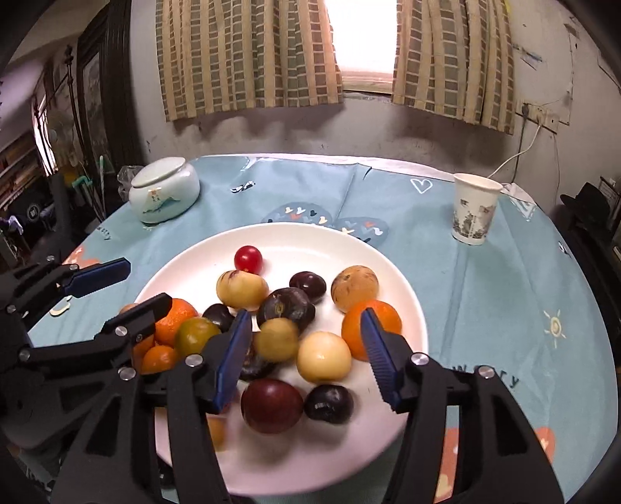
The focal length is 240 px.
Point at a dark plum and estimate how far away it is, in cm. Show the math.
Pixel: (307, 280)
Edges: (295, 274), (323, 294)
Size in pixels = sqrt((323 - 295)^2 + (294 - 274)^2) = 34 px
Physical size: about 3.1 cm
Distance from the camera = focal length * physical size / size in pixels = 240 * 3.1 / 34 = 21.9 cm
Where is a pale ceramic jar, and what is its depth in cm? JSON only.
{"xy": [167, 186], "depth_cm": 32.1}
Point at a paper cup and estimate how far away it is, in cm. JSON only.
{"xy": [477, 193], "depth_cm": 22.6}
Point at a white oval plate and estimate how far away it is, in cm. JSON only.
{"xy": [313, 455], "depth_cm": 11.1}
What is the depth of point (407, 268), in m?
0.244
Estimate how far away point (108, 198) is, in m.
1.164
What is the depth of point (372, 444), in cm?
10.0
